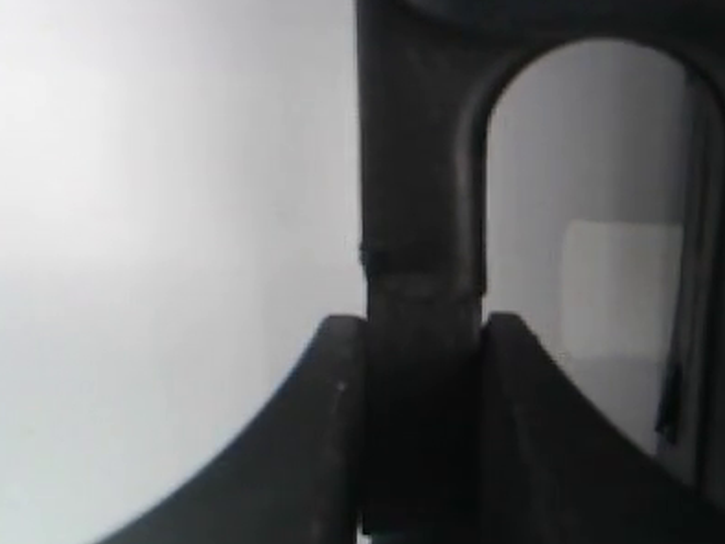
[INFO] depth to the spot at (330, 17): 0.15 metres.
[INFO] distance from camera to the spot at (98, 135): 0.17 metres.
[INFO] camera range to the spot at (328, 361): 0.10 metres.
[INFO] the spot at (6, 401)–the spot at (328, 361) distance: 0.12 metres.
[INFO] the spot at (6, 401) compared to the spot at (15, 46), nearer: The spot at (15, 46).
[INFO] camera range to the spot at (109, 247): 0.18 metres.
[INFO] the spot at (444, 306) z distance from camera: 0.11 metres.
